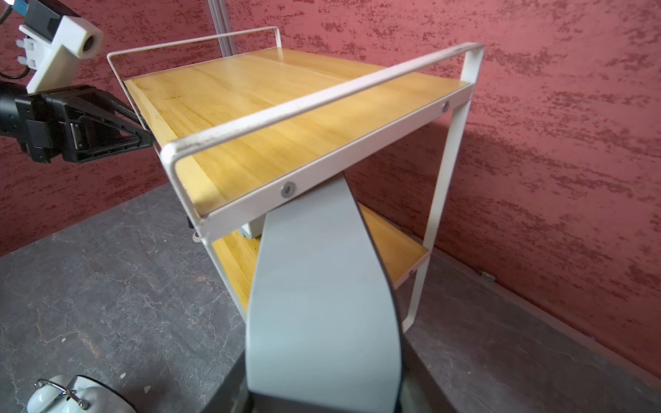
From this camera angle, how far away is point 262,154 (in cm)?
12.2

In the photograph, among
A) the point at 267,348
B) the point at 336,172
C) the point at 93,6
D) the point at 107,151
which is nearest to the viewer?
the point at 267,348

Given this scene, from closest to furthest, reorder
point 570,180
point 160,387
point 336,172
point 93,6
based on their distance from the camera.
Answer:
point 336,172 → point 570,180 → point 160,387 → point 93,6

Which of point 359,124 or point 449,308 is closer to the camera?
point 359,124

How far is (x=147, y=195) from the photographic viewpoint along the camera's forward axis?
2.258ft

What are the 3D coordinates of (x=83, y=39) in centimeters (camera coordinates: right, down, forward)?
(-25.4, -16.0, 24.6)

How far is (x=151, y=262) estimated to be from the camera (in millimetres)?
513

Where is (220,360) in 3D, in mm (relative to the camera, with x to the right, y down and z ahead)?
(-165, 214, 370)

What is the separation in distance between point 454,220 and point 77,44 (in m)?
0.567

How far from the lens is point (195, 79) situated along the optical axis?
244mm

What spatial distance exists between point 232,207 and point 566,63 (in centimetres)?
36.9

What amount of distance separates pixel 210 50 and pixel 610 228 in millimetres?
933

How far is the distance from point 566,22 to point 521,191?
0.192 metres

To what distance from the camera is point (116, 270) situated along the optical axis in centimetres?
50.2

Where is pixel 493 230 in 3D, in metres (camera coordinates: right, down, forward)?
(0.274, 0.038, 0.419)

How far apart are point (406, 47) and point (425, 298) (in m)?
0.380

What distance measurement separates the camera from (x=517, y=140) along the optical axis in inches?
13.11

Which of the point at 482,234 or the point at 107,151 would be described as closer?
the point at 107,151

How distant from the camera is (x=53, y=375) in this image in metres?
0.365

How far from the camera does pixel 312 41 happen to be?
50.3 centimetres

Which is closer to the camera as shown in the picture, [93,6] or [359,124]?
[359,124]

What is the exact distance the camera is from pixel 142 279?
18.94 inches

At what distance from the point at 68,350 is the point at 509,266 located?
0.735 m
